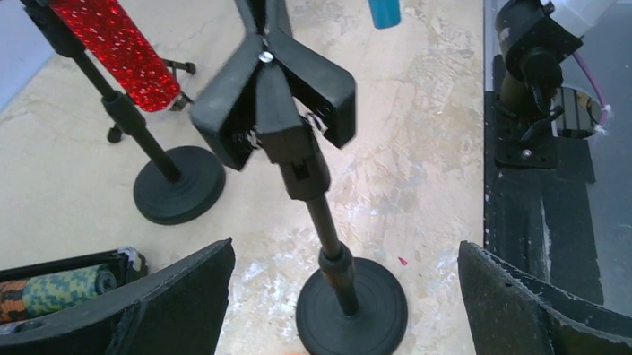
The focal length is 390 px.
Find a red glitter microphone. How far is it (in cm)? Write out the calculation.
Position in the image: (84, 4)
Opposite edges: (88, 49), (129, 17)
Apparent size = √((129 − 88)² + (49 − 17)²) = 52 px
Physical size ≈ 3.7 cm
Distance from the camera = focal length × physical size / apparent size = 390 × 3.7 / 52 = 27.8 cm
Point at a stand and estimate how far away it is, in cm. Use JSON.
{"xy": [350, 320], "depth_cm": 36.0}
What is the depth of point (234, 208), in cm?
45.6
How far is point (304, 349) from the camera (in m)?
0.365
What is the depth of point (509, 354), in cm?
9.7
